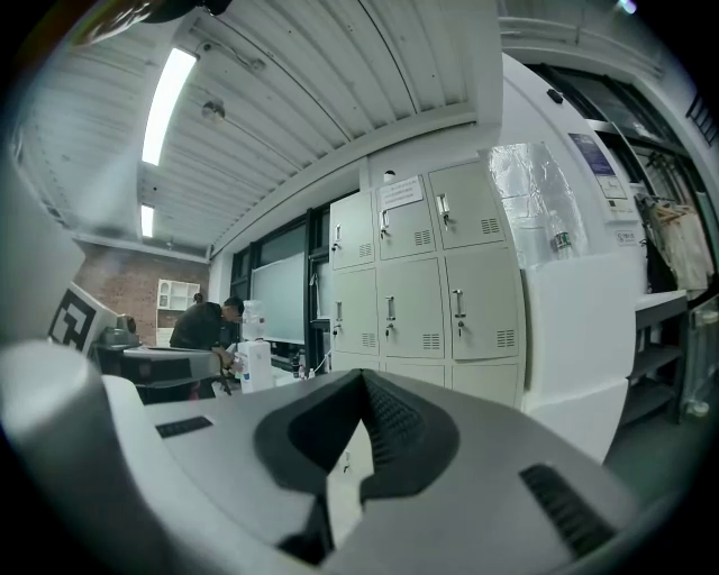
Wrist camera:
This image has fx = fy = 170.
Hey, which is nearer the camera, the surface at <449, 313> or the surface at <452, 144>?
the surface at <449, 313>
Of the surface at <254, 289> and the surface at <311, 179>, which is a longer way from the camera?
the surface at <254, 289>
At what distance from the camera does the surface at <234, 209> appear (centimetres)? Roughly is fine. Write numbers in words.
two hundred thirty-four centimetres
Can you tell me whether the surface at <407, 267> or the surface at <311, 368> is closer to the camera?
the surface at <407, 267>
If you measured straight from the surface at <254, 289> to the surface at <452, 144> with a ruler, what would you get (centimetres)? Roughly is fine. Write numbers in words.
three hundred forty-seven centimetres
